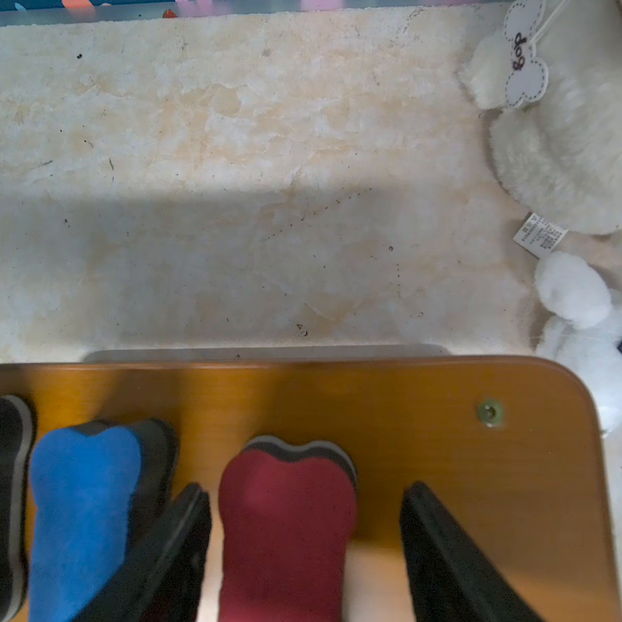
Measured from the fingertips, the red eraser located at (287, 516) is 0.007 m away.
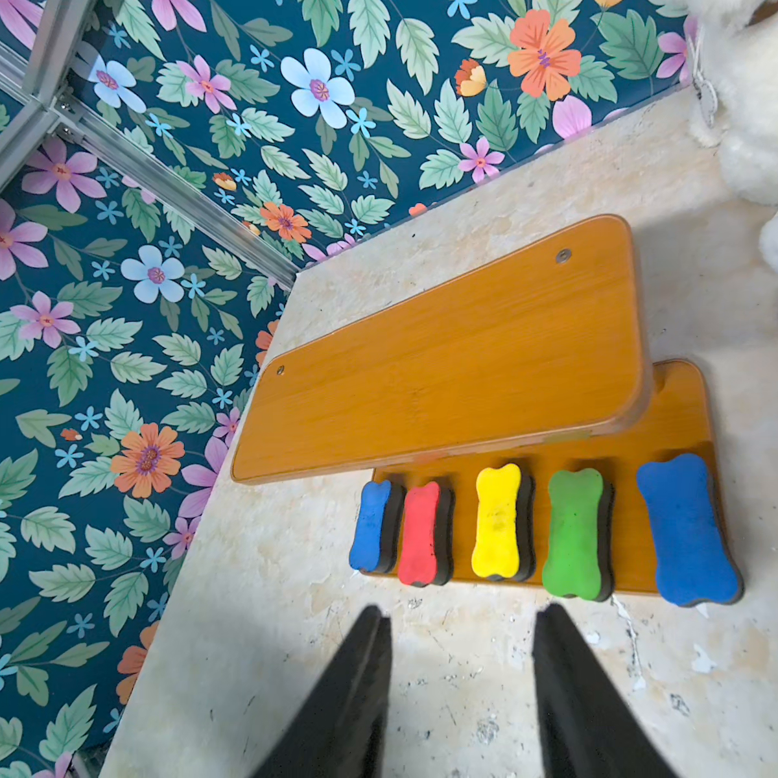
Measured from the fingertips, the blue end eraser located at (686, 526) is 0.184 m away.
